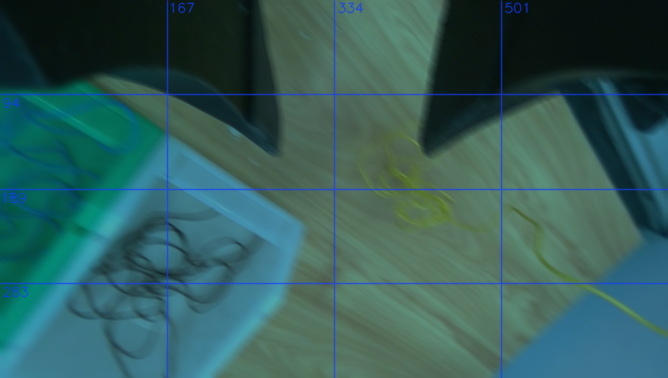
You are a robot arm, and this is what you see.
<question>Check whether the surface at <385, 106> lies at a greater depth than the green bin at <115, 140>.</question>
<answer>Yes.</answer>
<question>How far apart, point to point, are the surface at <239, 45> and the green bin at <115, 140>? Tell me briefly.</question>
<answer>I get 15.4 cm.</answer>
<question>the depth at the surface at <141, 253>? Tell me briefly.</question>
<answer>26.6 cm from the camera.</answer>
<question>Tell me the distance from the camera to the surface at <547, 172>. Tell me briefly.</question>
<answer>Roughly 35.5 cm.</answer>
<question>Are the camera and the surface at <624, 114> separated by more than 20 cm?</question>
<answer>Yes.</answer>
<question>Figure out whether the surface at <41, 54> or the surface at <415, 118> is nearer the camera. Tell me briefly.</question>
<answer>The nearer one is the surface at <41, 54>.</answer>
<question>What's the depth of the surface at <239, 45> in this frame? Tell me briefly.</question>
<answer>The camera is 8.7 cm from the surface at <239, 45>.</answer>
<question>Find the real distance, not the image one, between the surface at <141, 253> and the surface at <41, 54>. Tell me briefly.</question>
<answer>roughly 27.2 cm</answer>
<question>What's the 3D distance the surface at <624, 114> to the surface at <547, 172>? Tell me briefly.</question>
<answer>I'd say 10.1 cm.</answer>
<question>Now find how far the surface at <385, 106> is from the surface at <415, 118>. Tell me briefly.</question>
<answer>About 3.1 cm apart.</answer>
